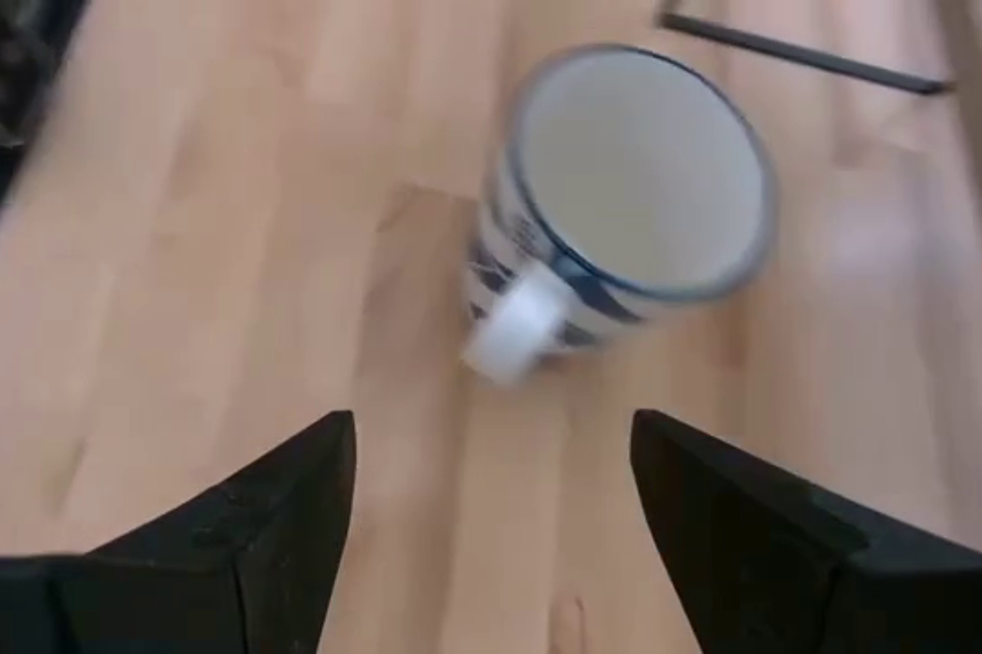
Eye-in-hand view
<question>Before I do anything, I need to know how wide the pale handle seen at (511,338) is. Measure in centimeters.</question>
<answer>1.9 cm</answer>
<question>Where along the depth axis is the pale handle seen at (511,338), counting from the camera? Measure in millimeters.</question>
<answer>165 mm</answer>
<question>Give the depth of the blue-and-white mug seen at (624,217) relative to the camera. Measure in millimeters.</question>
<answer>174 mm</answer>
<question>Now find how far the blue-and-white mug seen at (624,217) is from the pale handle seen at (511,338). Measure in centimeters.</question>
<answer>5.0 cm</answer>
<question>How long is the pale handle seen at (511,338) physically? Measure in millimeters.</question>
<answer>35 mm</answer>
